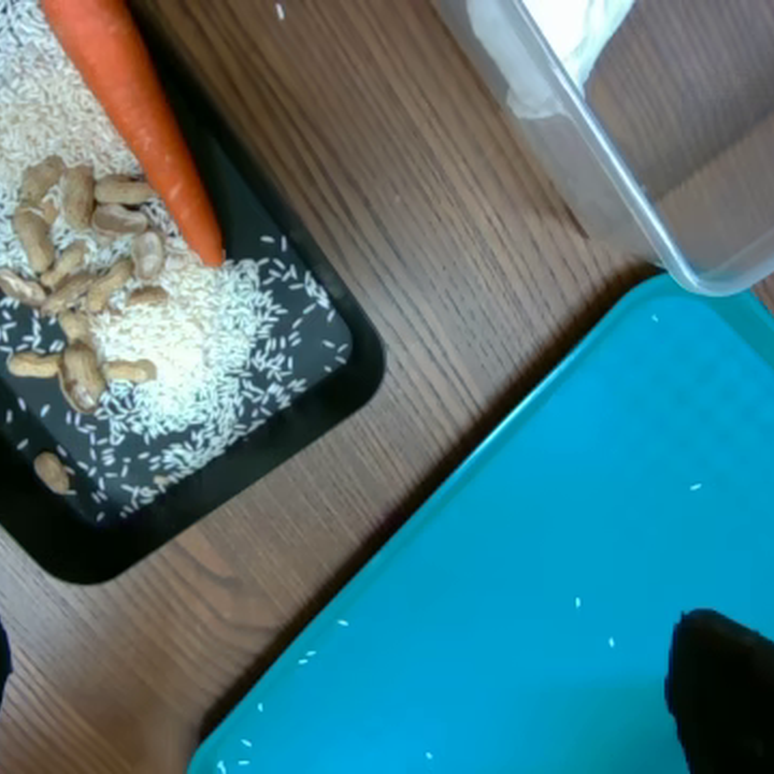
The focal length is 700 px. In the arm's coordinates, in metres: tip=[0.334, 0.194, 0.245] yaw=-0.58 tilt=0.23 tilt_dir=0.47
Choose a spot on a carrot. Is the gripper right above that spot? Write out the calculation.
Carrot: pixel (134, 110)
Where the gripper would land: (278, 324)
Offset right in the image ≈ -0.059 m
Offset up in the image ≈ 0.092 m
Image right, in the arm's axes = (cos(yaw), sin(yaw)) = (cos(-0.58), sin(-0.58)) = (0.836, -0.548)
Image up, in the arm's axes = (-sin(yaw), cos(yaw)) = (0.548, 0.836)
Move = offset right × image right + offset up × image up = -0.059 × (0.836, -0.548) + 0.092 × (0.548, 0.836) = (0.001, 0.109) m
Goal = tip + move = (0.334, 0.194) + (0.001, 0.109) = (0.335, 0.303) m
Length of the move = √(0.001² + 0.109²) = 0.109 m
Lined up (within 0.02 m)? 0.109 ≥ 0.02, so no
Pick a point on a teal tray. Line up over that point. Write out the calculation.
Teal tray: pixel (689, 482)
Where the gripper would land: (278, 324)
Offset right in the image ≈ 0.223 m
Offset up in the image ≈ -0.088 m
Image right, in the arm's axes = (cos(yaw), sin(yaw)) = (cos(-0.58), sin(-0.58)) = (0.836, -0.548)
Image up, in the arm's axes = (-sin(yaw), cos(yaw)) = (0.548, 0.836)
Move = offset right × image right + offset up × image up = 0.223 × (0.836, -0.548) + (-0.088) × (0.548, 0.836) = (0.138, -0.196) m
Goal = tip + move = (0.334, 0.194) + (0.138, -0.196) = (0.472, -0.002) m
Length of the move = √(0.138² + (-0.196)²) = 0.240 m
Lined up before moving (within 0.02 m)? 0.240 ≥ 0.02, so no
